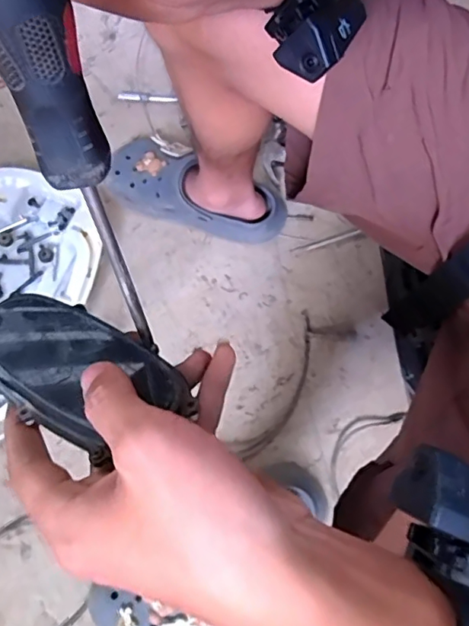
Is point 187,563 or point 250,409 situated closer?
point 187,563

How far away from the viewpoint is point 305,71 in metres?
0.270

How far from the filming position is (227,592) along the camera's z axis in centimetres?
18.4

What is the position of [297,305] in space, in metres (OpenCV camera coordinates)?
(0.088, -0.016, 0.714)

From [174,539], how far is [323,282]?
22.28 inches

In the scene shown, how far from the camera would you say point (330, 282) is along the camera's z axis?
719mm

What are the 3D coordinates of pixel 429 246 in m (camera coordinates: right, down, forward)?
(0.165, -0.059, 0.425)

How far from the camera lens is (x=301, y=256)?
729mm

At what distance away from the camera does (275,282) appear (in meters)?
0.723

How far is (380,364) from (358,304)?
0.084 meters

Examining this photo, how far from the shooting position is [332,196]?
1.458ft

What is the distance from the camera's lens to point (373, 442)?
675mm

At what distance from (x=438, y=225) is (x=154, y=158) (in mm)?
424

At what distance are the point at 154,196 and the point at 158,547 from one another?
1.830 ft

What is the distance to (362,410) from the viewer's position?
2.246 ft

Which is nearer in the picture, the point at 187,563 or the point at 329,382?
the point at 187,563

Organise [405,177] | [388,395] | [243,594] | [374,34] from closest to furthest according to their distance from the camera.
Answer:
[243,594] < [374,34] < [405,177] < [388,395]

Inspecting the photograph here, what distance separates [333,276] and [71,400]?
20.96 inches

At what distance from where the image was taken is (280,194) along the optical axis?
0.754m

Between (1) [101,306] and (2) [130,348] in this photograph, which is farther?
(1) [101,306]

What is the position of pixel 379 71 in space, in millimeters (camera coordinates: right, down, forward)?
(101, -167, 328)

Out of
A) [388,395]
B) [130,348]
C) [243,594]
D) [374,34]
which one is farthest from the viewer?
[388,395]

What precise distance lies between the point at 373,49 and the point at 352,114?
0.048 meters
